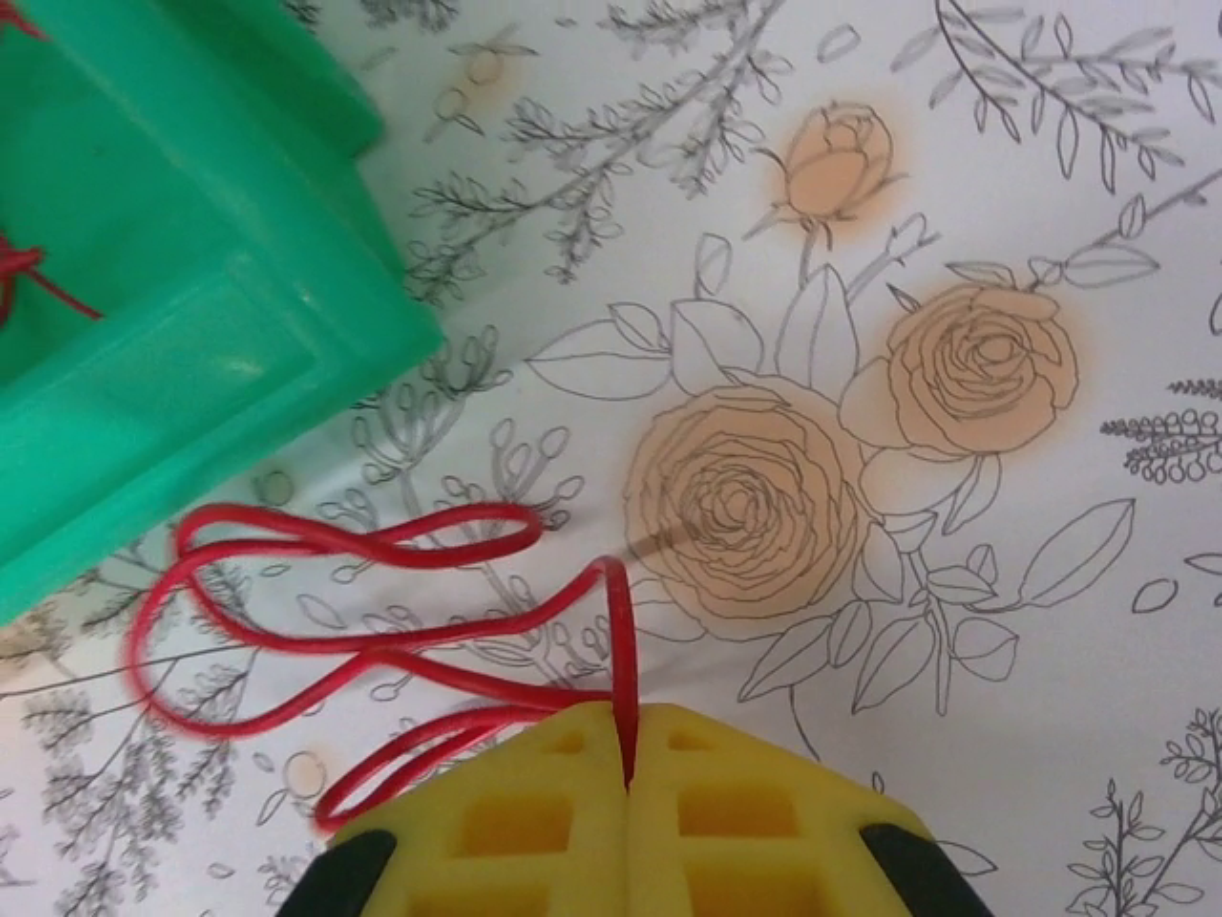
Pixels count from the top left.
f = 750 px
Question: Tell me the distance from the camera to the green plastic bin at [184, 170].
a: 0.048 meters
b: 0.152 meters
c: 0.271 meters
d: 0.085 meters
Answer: d

